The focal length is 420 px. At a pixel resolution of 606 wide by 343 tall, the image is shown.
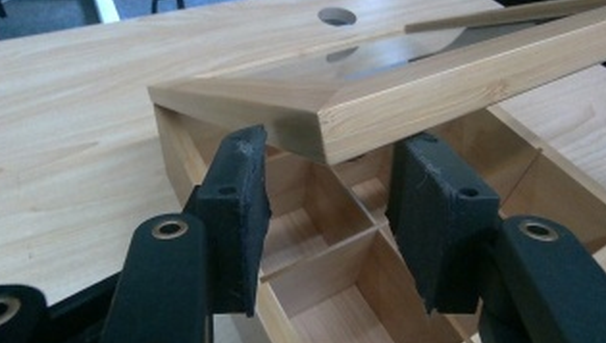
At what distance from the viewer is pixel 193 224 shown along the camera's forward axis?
0.07 metres

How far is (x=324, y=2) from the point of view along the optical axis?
55.2 cm

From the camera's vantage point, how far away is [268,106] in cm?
12.5

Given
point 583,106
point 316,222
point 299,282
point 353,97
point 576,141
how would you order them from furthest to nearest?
point 583,106
point 576,141
point 316,222
point 299,282
point 353,97

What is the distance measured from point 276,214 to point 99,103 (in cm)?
21.0

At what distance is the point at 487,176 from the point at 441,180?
0.897 ft

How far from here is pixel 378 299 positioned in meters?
0.26

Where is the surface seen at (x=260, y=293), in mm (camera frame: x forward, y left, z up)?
(198, 20, -57)

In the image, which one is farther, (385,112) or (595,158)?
(595,158)

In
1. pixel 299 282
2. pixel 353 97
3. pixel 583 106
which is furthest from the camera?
pixel 583 106

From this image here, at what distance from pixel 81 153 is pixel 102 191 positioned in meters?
0.05

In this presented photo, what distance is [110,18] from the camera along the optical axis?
152.1 centimetres

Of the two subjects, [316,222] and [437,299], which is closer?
[437,299]

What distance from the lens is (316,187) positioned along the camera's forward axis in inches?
11.10

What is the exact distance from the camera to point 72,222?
0.30m

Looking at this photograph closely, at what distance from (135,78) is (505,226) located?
408 mm

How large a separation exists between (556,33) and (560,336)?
13.0cm

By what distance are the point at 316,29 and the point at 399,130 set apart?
1.390 ft

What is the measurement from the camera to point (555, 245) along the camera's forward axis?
6.7cm

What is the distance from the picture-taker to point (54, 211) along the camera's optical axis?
0.30 metres

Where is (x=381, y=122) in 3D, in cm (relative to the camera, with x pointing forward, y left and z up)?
(10.8, -2.0, 1.3)

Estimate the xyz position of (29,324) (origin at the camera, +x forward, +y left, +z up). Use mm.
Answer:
(53, 35, -20)

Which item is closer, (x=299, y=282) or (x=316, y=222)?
(x=299, y=282)
